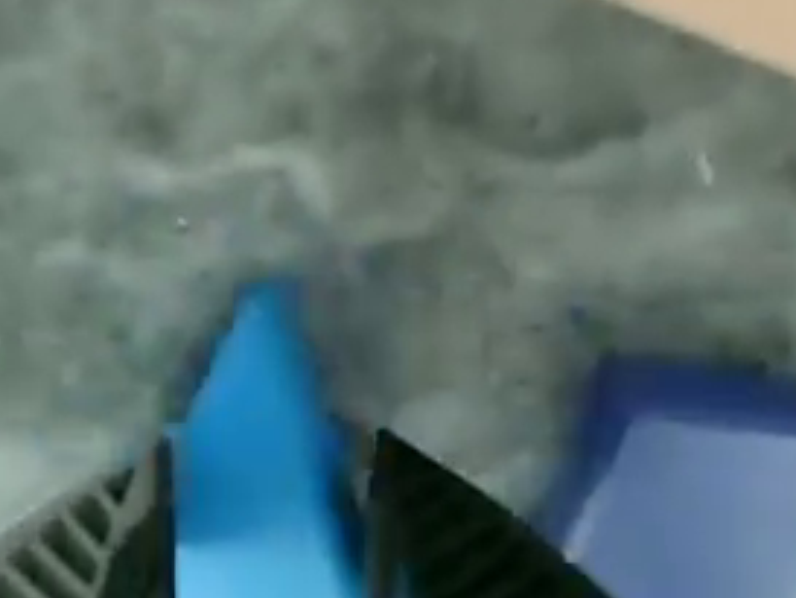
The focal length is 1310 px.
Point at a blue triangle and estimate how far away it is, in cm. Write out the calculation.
Location: (263, 532)
Edge pixels: (176, 469), (342, 469)
Size in pixels = 342 − 176 = 166 px
True size ≈ 1.5 cm
Distance = focal length × true size / size in pixels = 1310 × 1.5 / 166 = 11.8 cm
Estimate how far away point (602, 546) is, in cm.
13.0
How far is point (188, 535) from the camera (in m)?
0.122
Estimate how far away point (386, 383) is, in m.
0.128
